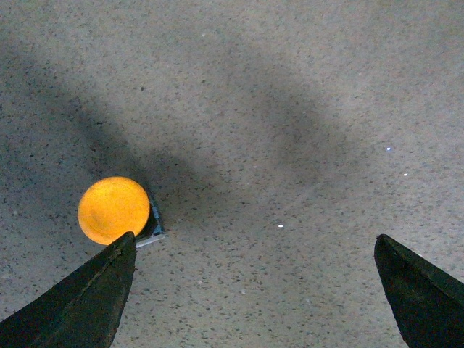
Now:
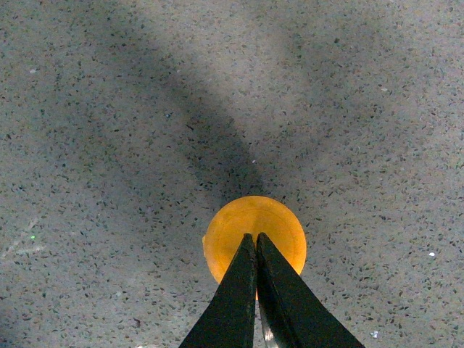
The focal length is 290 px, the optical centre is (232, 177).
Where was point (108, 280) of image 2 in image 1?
[20, 276]
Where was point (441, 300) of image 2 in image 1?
[288, 258]
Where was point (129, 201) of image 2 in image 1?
[40, 210]
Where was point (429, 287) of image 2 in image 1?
[279, 250]
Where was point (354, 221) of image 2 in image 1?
[221, 207]
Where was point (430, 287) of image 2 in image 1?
[279, 250]
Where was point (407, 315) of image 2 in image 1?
[264, 272]
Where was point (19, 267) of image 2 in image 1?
out of view
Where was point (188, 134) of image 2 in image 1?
[91, 154]
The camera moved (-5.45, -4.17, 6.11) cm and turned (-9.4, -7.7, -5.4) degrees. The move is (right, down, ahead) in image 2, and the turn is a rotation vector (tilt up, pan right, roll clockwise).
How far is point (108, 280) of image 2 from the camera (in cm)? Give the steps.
Same point in image 1: (20, 276)
Lens distortion: small
With the camera's turn undone = (20, 276) rotated by (9.4, 7.7, 5.4) degrees = (75, 203)
Shift in y = 203 - 280 = -77 px
Pixels from centre = 203 - 177 = 26 px
Depth = (focal length · move down - pixels from centre · move ahead) / shift = (290 · (-4.17) - 26 · 6.11) / (-77) = (-1209.3 - 158.86) / (-77) = -1368.16 / (-77) = 17.8 cm
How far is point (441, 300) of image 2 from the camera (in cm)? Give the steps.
Same point in image 1: (288, 258)
Lens distortion: small
With the camera's turn undone = (288, 258) rotated by (9.4, 7.7, 5.4) degrees = (321, 217)
Shift in x = 321 - 441 = -120 px
Pixels from centre = 321 - 232 = 89 px
Depth = (focal length · move right - pixels from centre · move ahead) / shift = (290 · (-5.45) - 89 · 6.11) / (-120) = (-1580.5 - 543.79) / (-120) = -2124.29 / (-120) = 17.7 cm
